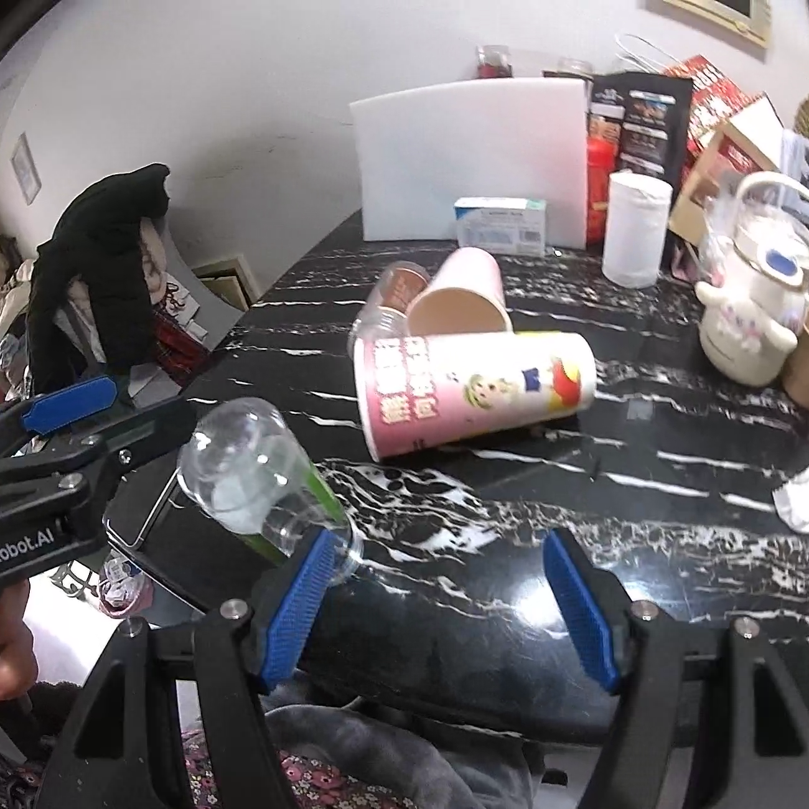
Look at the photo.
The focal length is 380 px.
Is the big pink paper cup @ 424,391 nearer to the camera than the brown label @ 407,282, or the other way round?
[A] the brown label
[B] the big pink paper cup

B

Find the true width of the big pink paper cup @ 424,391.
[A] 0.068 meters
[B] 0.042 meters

A

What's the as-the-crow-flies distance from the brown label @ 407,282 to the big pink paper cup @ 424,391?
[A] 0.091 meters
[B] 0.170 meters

B

